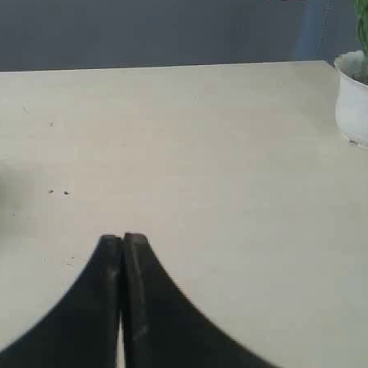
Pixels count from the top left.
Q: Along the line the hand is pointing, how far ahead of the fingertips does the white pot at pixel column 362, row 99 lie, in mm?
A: Roughly 331 millimetres
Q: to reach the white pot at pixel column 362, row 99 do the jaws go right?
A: Yes
